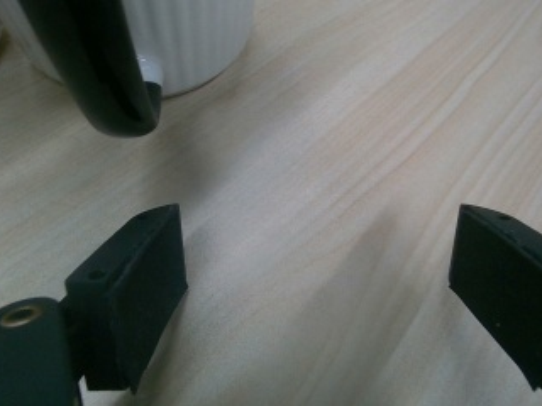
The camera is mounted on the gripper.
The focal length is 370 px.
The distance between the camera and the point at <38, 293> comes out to 10.0 centimetres.
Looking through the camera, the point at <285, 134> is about 13.3 centimetres away.
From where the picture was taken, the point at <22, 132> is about 12.1 centimetres away.
